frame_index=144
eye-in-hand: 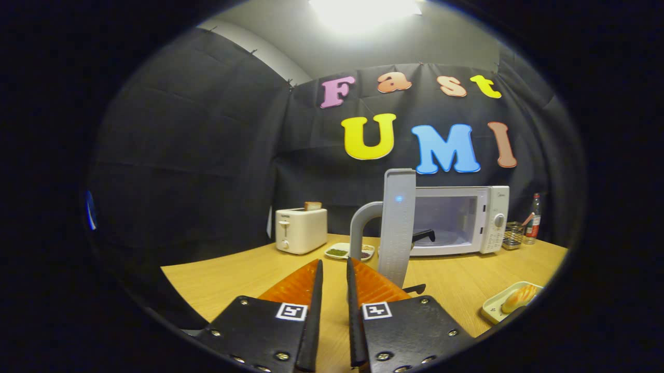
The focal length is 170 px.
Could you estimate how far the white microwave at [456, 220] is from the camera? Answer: around 51.9 cm
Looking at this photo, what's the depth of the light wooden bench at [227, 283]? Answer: around 26.5 cm
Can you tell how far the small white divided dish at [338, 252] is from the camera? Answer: around 51.1 cm
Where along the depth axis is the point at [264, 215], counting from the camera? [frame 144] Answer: around 91.1 cm
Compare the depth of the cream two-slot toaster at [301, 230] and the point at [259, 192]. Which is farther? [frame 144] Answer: the point at [259, 192]
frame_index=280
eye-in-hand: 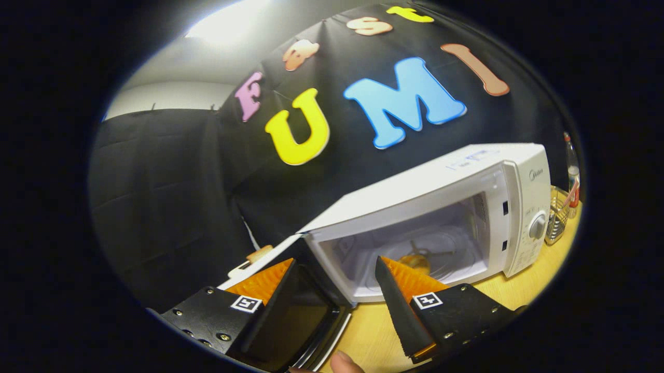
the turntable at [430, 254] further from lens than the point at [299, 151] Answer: no
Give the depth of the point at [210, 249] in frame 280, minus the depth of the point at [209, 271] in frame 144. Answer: 34.3 cm
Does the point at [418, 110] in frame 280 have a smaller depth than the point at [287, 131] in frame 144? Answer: yes
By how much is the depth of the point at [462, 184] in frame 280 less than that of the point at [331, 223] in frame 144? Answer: 73.0 cm
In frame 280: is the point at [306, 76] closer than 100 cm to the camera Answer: yes
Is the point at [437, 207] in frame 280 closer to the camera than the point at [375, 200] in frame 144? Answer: yes
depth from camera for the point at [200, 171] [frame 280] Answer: around 71.6 cm
